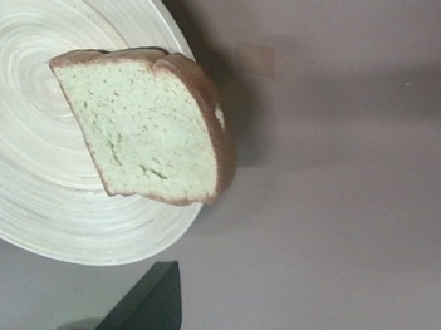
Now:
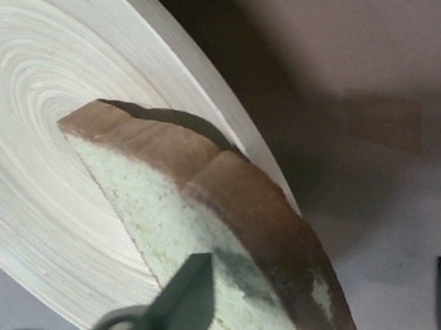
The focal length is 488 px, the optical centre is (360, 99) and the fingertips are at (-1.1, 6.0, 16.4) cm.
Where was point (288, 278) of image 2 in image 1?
[205, 103]
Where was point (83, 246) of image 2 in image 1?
[26, 176]
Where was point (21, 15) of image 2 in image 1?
out of view
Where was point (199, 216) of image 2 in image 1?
[159, 80]
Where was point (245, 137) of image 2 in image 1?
[184, 49]
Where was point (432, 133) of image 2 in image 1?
[279, 65]
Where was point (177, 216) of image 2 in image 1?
[143, 90]
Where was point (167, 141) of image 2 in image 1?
[138, 52]
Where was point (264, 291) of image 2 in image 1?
[191, 114]
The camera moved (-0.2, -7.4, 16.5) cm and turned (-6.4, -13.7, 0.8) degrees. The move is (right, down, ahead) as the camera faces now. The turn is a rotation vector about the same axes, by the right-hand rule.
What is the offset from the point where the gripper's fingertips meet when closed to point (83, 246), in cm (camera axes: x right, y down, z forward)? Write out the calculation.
In image 1: (26, 176)
Lens distortion: small
Without the rotation = (26, 176) rotated by (6.4, 13.7, -0.8) degrees = (179, 118)
Disparity in y = 118 - 246 = -128 px
Pixels from centre = 118 - 99 = 19 px
Depth = (focal length × move down - pixels from centre × move ahead) / disparity = (488 × (-7.4) - 19 × 16.5) / (-128) = (-3611.2 - 313.5) / (-128) = -3924.7 / (-128) = 30.7 cm
Right of the camera ≈ -17.7 cm
Down from the camera ≈ 9.3 cm
Offset = (right, down, depth) - fingertips = (-17.7, 9.3, 30.7) - (-1.1, 6.0, 16.4) = (-16.6, 3.3, 14.3) cm
Would the fingertips close on that exact spot? no
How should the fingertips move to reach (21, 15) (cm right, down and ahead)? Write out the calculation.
In image 1: out of view, so can't triangulate
Depth ≈ 20.7 cm
Right of the camera = (x - centre x) × depth / focal length = (21 - 360) × 20.7 / 488 = -14.4 cm
Down from the camera = (y - centre y) × depth / focal length = (15 - 99) × 20.7 / 488 = -3.6 cm
Offset = (right, down, depth) - fingertips = (-14.4, -3.6, 20.7) - (-1.1, 6.0, 16.4) = (-13.3, -9.6, 4.3) cm
Would the fingertips close on that exact spot? no
